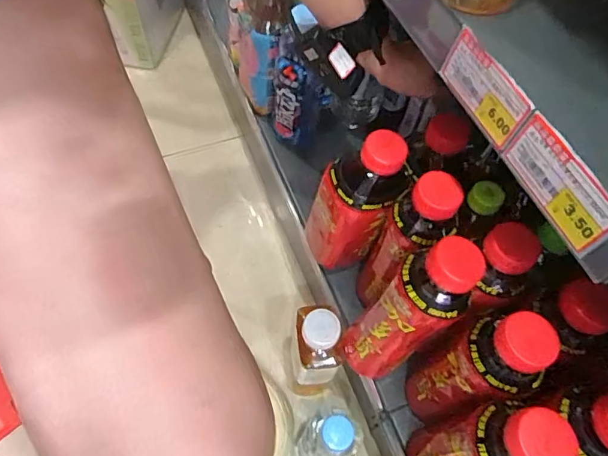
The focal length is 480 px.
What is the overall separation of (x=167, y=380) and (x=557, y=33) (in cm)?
33.3

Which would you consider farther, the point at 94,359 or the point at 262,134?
the point at 262,134

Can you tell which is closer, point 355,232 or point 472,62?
point 472,62

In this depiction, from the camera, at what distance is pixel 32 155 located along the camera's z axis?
0.697 feet

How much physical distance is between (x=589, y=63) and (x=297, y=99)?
365 millimetres

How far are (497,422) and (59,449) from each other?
0.280m

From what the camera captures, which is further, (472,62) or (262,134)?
(262,134)

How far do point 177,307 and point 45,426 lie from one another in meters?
0.070

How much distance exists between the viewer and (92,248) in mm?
211

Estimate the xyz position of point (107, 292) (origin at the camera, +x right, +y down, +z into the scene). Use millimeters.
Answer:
(-85, 27, 209)

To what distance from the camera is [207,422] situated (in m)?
0.215

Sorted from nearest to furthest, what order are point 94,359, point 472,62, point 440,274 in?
point 94,359 < point 472,62 < point 440,274

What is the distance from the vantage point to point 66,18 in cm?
24.4

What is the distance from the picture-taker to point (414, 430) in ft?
1.746

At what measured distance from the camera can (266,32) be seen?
0.597 metres

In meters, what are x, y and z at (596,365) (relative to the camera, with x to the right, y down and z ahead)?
(0.227, 0.105, 0.388)

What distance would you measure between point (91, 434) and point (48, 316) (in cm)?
5.1

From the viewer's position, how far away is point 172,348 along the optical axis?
21.2cm

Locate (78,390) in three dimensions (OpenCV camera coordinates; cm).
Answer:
(-9.3, 6.6, 20.2)

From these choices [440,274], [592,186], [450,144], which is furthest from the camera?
[450,144]

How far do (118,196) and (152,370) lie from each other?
0.080 m

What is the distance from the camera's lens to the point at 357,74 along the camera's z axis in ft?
1.454

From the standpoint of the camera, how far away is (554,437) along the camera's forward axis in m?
0.318
